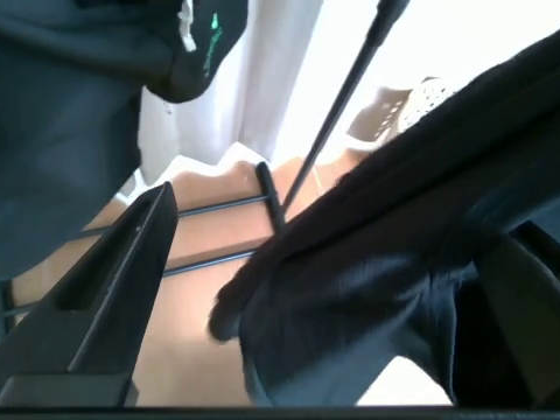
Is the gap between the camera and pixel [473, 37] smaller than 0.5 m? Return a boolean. false
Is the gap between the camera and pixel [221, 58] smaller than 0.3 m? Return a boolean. false
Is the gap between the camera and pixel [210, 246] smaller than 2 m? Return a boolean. true
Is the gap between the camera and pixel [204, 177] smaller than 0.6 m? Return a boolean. false
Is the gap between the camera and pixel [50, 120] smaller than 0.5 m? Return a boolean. true
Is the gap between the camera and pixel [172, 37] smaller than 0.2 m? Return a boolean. false
